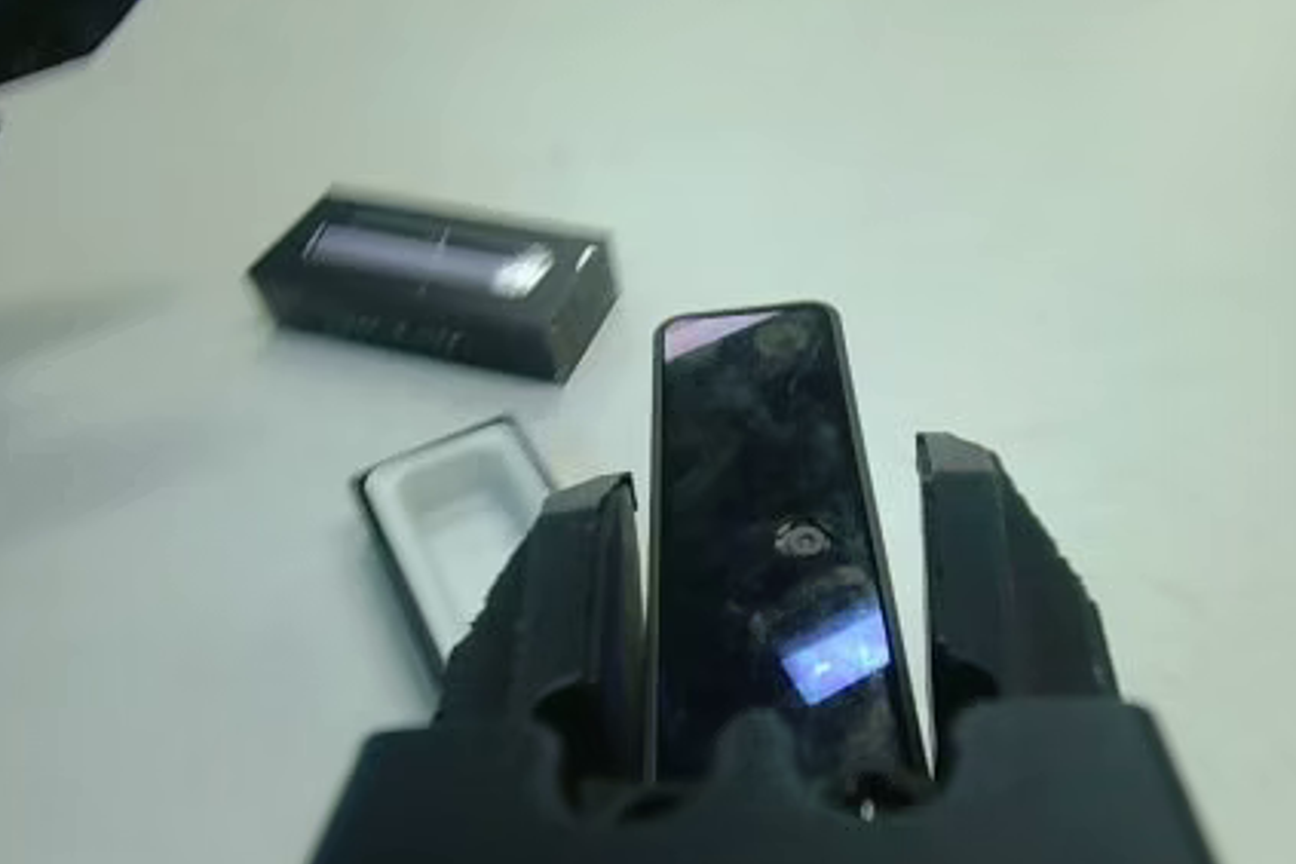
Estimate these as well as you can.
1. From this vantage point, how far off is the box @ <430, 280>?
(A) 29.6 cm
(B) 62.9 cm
A
